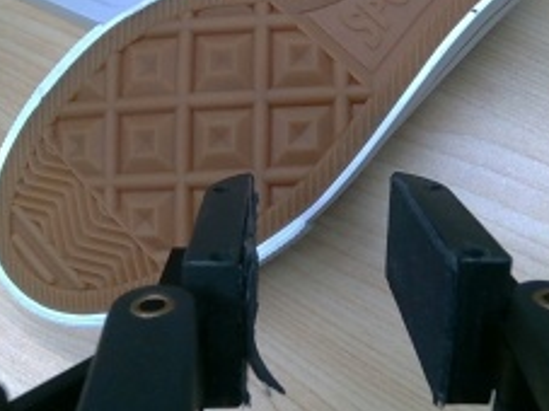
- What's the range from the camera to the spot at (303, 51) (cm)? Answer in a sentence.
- Seen from the camera, the spot at (303, 51) lies at a depth of 15.8 cm.
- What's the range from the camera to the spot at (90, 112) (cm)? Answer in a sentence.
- Seen from the camera, the spot at (90, 112) lies at a depth of 16.6 cm.
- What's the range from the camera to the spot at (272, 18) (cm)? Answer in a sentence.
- Seen from the camera, the spot at (272, 18) lies at a depth of 15.9 cm.
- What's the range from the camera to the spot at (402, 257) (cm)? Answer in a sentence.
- Seen from the camera, the spot at (402, 257) lies at a depth of 9.7 cm.
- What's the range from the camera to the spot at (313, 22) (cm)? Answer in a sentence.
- Seen from the camera, the spot at (313, 22) lies at a depth of 15.8 cm.
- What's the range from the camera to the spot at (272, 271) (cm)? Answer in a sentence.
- Seen from the camera, the spot at (272, 271) lies at a depth of 19.7 cm.
